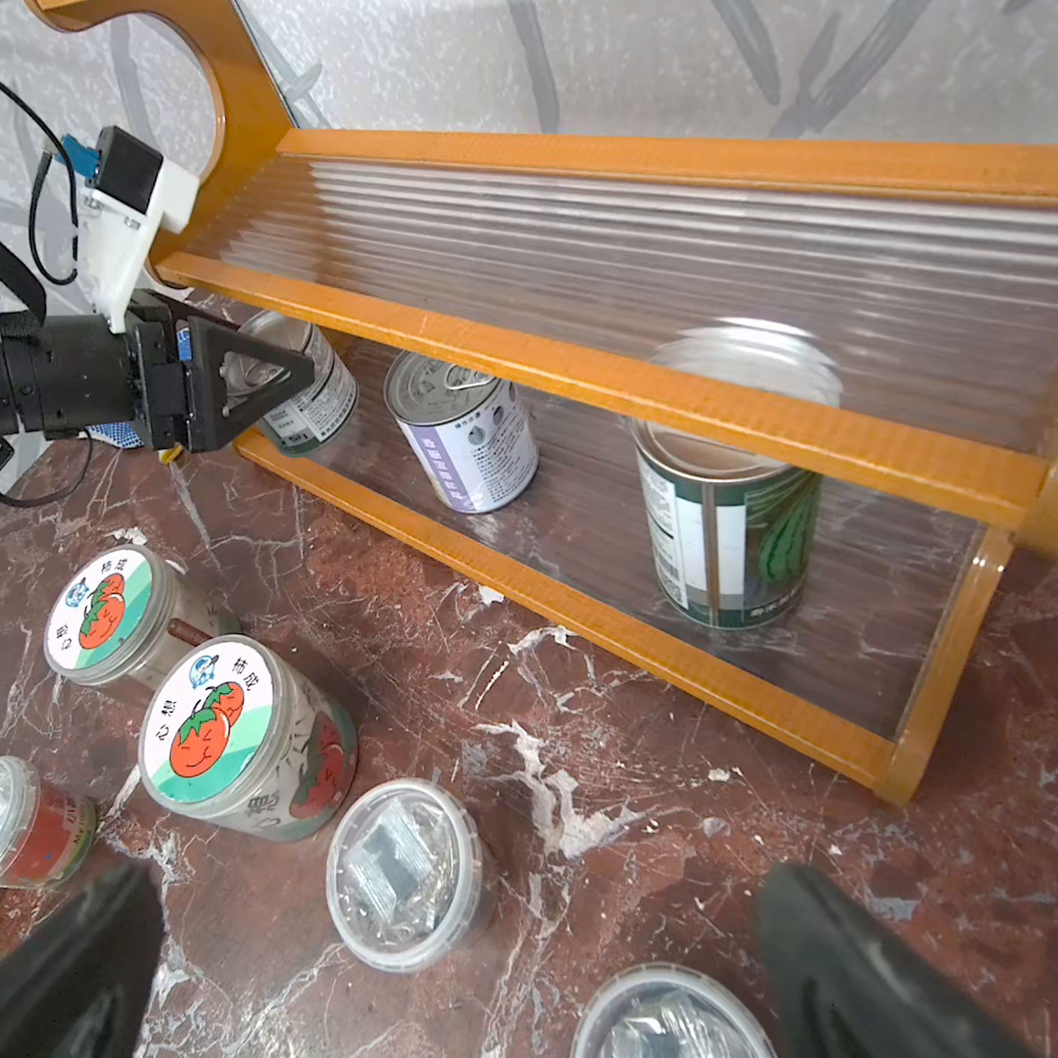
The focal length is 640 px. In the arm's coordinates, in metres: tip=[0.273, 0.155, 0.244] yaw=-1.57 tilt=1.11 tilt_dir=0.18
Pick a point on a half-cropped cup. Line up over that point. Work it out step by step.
Half-cropped cup: at (668, 1034)
Where the gripper would land: (645, 968)
Error right in the picture ≈ 0.011 m
Error up in the picture ≈ -0.020 m
Picture right, in the arm's axes = (cos(yaw), sin(yaw)) = (cos(-1.57), sin(-1.57)) = (0.001, -1.000)
Picture up, in the arm's axes = (-sin(yaw), cos(yaw)) = (1.000, 0.001)
Move = error right × picture right + error up × picture up = 0.011 × (0.001, -1.000) + (-0.020) × (1.000, 0.001) = (-0.020, -0.011) m
New position = tip + move = (0.273, 0.155) + (-0.020, -0.011) = (0.253, 0.144) m
Distance to move = √((-0.020)² + (-0.011)²) = 0.023 m
Lined up already (within 0.02 m)? 0.023 ≥ 0.02, so no
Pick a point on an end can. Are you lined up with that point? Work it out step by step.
End can: at (322, 407)
Where the gripper would land: (645, 968)
Error right in the picture ≈ -0.153 m
Error up in the picture ≈ 0.289 m
Picture right, in the arm's axes = (cos(yaw), sin(yaw)) = (cos(-1.57), sin(-1.57)) = (0.001, -1.000)
Picture up, in the arm's axes = (-sin(yaw), cos(yaw)) = (1.000, 0.001)
Move = error right × picture right + error up × picture up = -0.153 × (0.001, -1.000) + 0.289 × (1.000, 0.001) = (0.289, 0.153) m
New position = tip + move = (0.273, 0.155) + (0.289, 0.153) = (0.562, 0.308) m
Distance to move = √(0.289² + 0.153²) = 0.327 m
Lined up (within 0.02 m)? 0.327 ≥ 0.02, so no
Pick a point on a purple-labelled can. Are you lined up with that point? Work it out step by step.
Purple-labelled can: at (468, 440)
Where the gripper would land: (645, 968)
Error right in the picture ≈ -0.052 m
Error up in the picture ≈ 0.233 m
Picture right, in the arm's axes = (cos(yaw), sin(yaw)) = (cos(-1.57), sin(-1.57)) = (0.001, -1.000)
Picture up, in the arm's axes = (-sin(yaw), cos(yaw)) = (1.000, 0.001)
Move = error right × picture right + error up × picture up = -0.052 × (0.001, -1.000) + 0.233 × (1.000, 0.001) = (0.233, 0.052) m
New position = tip + move = (0.273, 0.155) + (0.233, 0.052) = (0.506, 0.207) m
Distance to move = √(0.233² + 0.052²) = 0.239 m
Lined up (within 0.02 m)? 0.239 ≥ 0.02, so no
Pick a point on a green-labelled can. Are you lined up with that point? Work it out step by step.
Green-labelled can: at (728, 534)
Where the gripper would land: (645, 968)
Error right in the picture ≈ 0.065 m
Error up in the picture ≈ 0.131 m
Picture right, in the arm's axes = (cos(yaw), sin(yaw)) = (cos(-1.57), sin(-1.57)) = (0.001, -1.000)
Picture up, in the arm's axes = (-sin(yaw), cos(yaw)) = (1.000, 0.001)
Move = error right × picture right + error up × picture up = 0.065 × (0.001, -1.000) + 0.131 × (1.000, 0.001) = (0.131, -0.065) m
New position = tip + move = (0.273, 0.155) + (0.131, -0.065) = (0.404, 0.090) m
Distance to move = √(0.131² + (-0.065)²) = 0.146 m
Lined up (within 0.02 m)? 0.146 ≥ 0.02, so no
